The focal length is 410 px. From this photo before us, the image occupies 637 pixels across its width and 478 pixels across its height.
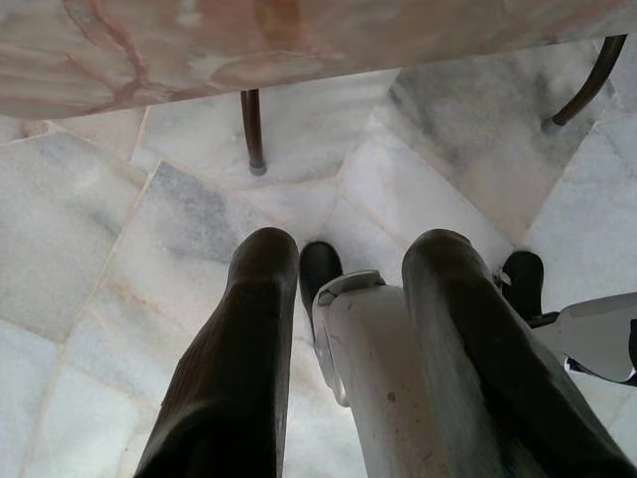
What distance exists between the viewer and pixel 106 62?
278 millimetres

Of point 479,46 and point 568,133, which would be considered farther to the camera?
point 568,133

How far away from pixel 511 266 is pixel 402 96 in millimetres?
326

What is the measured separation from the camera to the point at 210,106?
0.618 metres

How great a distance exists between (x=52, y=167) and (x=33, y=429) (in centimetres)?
44.3

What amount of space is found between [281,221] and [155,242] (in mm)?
202

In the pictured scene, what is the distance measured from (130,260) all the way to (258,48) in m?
0.472

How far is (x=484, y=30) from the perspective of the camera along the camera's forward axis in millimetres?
318

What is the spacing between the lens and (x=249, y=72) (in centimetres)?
33.5

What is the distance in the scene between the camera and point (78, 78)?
0.978 ft

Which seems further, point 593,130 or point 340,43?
point 593,130

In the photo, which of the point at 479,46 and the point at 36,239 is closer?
the point at 479,46

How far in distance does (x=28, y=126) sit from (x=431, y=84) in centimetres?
62.2

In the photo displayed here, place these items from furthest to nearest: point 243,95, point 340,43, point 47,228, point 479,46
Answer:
point 47,228
point 243,95
point 479,46
point 340,43

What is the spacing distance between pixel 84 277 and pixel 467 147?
0.650 m

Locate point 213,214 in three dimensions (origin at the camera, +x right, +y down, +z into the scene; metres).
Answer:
(-0.171, -0.037, 0.643)

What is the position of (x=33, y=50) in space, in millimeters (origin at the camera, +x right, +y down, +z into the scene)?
(-178, -116, 250)

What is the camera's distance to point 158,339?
66.7cm

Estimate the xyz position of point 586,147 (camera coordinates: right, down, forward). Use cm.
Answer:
(43.6, -14.8, 66.3)

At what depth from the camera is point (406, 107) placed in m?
0.640

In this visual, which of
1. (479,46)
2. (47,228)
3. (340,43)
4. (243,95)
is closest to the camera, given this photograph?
(340,43)

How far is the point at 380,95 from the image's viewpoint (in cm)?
63.5

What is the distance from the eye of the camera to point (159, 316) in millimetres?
662
